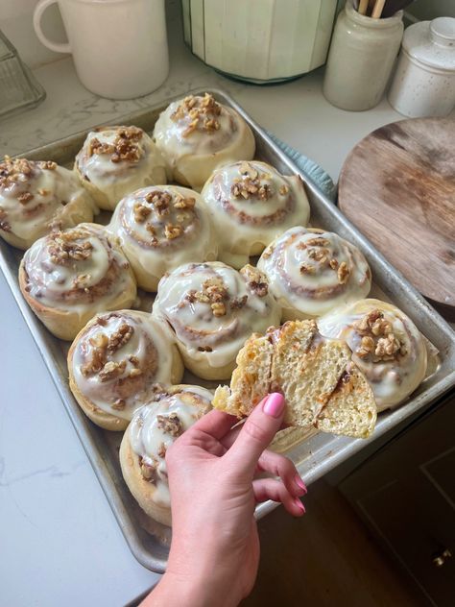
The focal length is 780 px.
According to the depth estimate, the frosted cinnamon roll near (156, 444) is 554 millimetres from the camera.
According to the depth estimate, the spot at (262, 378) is 510 millimetres from the camera.
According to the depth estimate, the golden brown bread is 511 millimetres from the camera.
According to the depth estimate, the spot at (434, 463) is 695 millimetres from the camera.
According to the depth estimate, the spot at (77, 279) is 623 millimetres from the camera.
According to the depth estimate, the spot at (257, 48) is 777 millimetres from the camera.
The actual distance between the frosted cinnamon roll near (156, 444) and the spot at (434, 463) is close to 277 millimetres.
